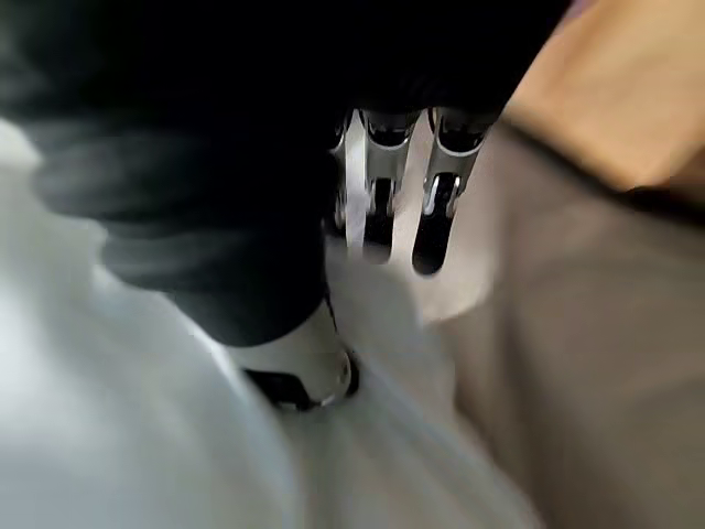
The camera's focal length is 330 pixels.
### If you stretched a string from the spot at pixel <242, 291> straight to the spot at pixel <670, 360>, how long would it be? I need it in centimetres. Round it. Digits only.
19

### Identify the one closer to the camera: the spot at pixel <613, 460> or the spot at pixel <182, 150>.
spot at pixel <182, 150>

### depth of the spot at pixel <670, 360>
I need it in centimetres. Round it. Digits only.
15

